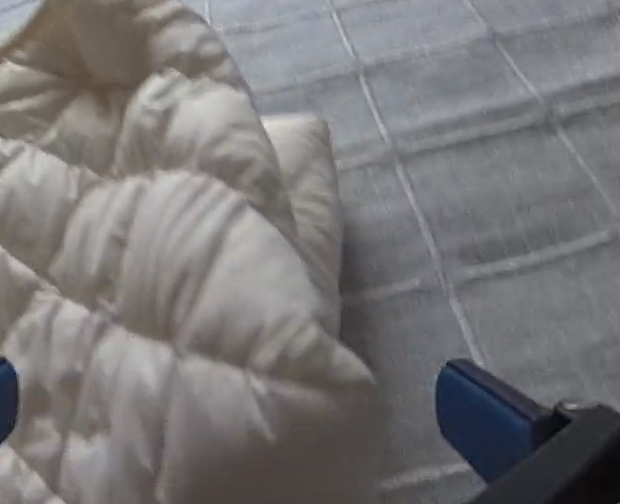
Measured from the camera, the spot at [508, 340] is 8.5 inches away.
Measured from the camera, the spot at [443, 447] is 7.7 inches away.
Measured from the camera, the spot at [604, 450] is 3.2 inches away.
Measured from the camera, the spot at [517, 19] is 13.3 inches away.
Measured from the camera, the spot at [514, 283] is 9.0 inches away.
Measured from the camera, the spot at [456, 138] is 11.2 inches away.
